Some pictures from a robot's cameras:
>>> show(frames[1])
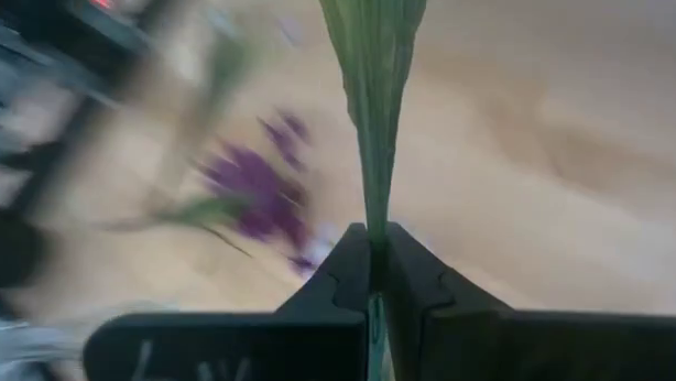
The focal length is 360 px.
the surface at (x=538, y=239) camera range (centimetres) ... 28.1
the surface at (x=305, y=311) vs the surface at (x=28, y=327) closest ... surface at (x=305, y=311)
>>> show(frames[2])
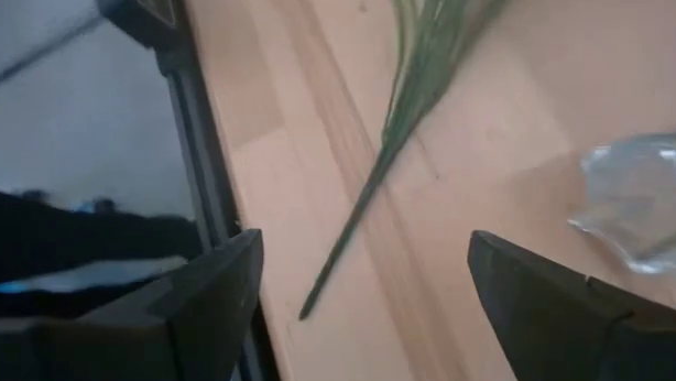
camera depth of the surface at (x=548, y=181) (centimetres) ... 17.7
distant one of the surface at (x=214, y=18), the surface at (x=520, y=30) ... surface at (x=214, y=18)
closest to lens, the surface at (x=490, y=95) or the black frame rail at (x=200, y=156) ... surface at (x=490, y=95)
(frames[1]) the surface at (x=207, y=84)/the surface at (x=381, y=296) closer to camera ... surface at (x=381, y=296)
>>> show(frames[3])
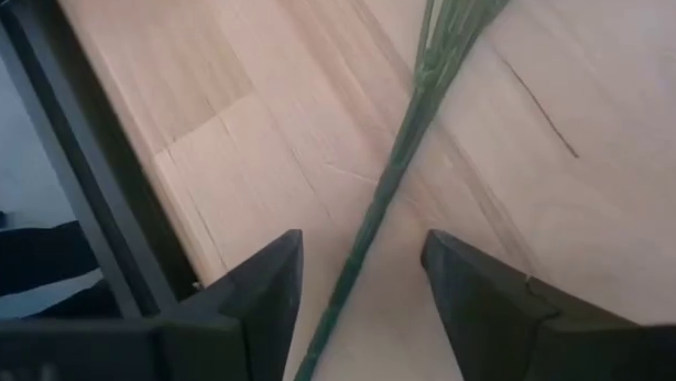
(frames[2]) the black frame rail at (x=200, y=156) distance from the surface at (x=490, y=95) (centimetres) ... 18.7
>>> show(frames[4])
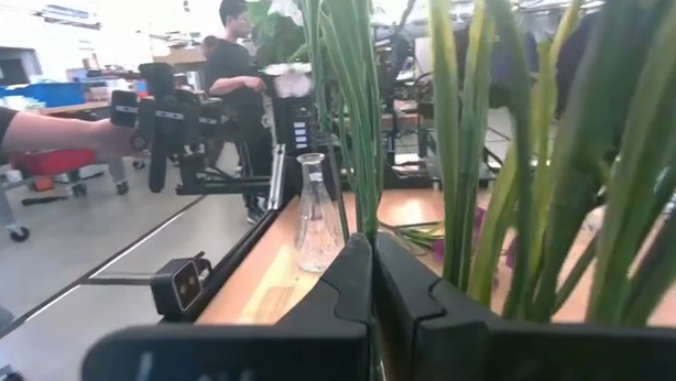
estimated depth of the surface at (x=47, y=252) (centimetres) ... 247.9
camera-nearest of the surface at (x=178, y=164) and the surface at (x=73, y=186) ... surface at (x=178, y=164)
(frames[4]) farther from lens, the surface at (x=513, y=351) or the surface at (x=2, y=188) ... surface at (x=2, y=188)
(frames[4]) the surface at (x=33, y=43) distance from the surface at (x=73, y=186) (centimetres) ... 161.3
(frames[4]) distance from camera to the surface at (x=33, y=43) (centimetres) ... 368.4
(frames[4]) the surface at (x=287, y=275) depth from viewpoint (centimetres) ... 45.6
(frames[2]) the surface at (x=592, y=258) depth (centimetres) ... 16.4
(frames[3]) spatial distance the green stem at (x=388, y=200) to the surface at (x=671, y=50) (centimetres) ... 9.5
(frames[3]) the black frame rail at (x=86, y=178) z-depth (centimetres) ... 12.0
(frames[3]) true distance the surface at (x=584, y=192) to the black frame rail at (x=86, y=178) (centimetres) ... 16.0
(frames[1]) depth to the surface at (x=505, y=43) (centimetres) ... 34.4
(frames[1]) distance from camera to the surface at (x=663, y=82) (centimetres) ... 28.4
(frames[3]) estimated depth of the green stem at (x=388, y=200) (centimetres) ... 10.8
